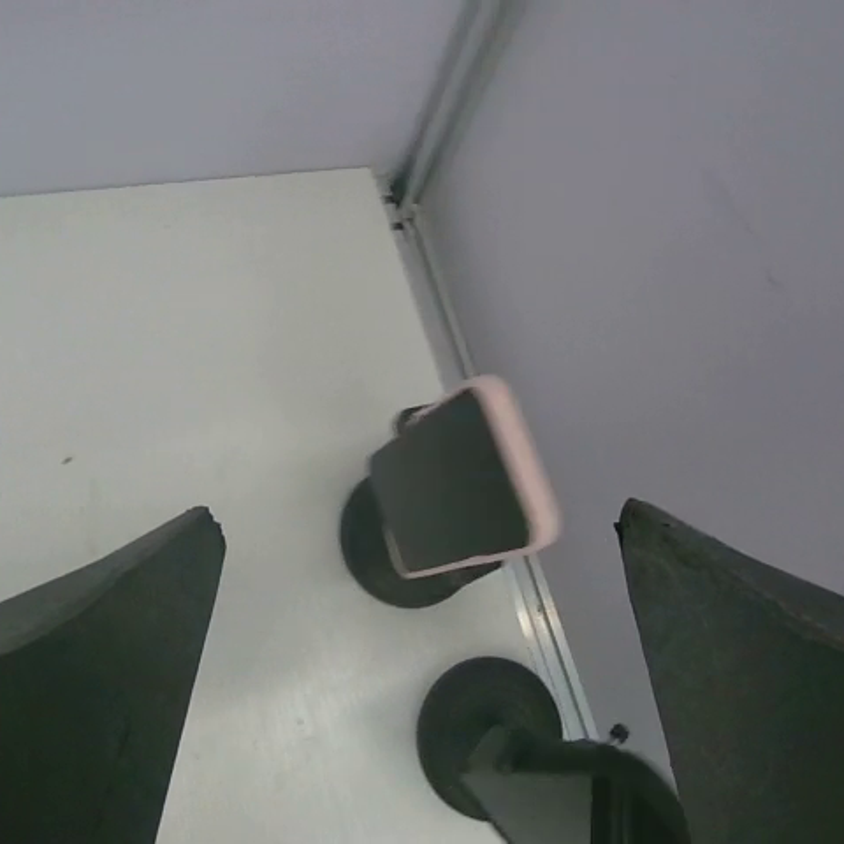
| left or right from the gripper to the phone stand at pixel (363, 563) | left |
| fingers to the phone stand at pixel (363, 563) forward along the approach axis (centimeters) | 17.0 |
